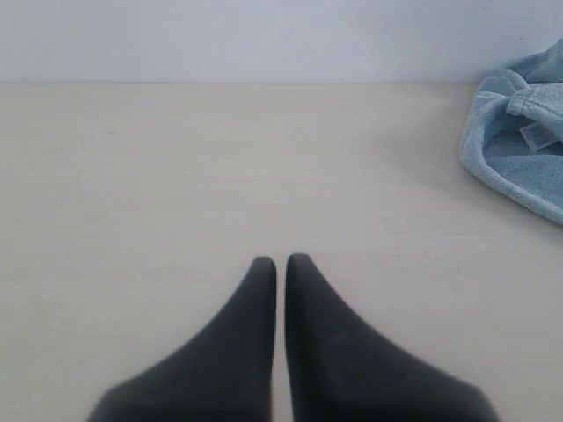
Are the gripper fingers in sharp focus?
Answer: No, they're blurry
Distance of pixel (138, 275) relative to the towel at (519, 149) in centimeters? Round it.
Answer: 40
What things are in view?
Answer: Blue cloth, pale tabletop, wall, dark gripper fingers
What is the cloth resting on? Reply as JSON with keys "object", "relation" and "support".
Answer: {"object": "cloth", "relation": "on", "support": "table"}
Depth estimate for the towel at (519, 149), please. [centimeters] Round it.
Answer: 47
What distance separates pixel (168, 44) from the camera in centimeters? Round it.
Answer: 63
